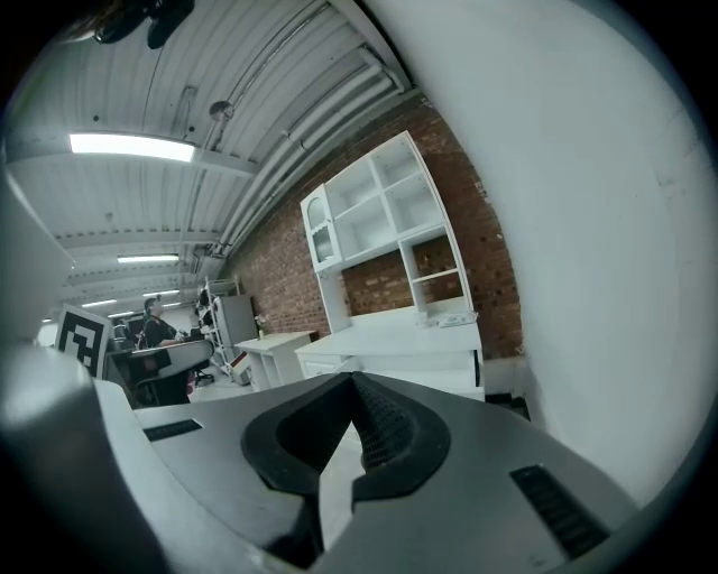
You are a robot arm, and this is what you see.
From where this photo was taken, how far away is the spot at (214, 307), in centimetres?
236.1
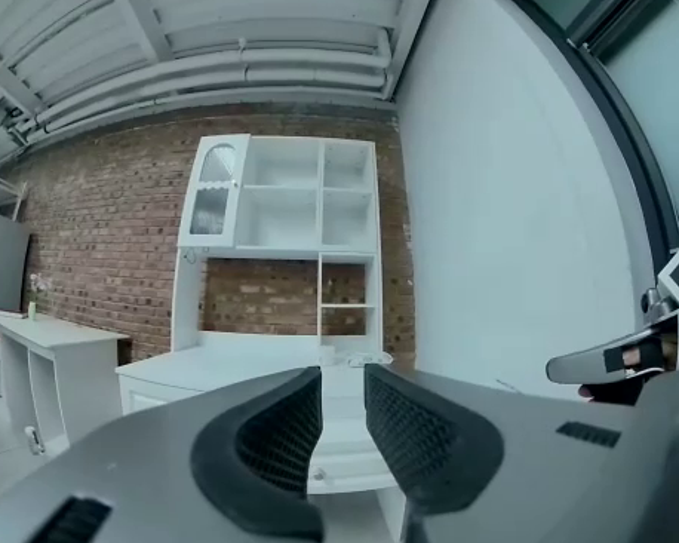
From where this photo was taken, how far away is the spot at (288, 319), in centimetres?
125.7
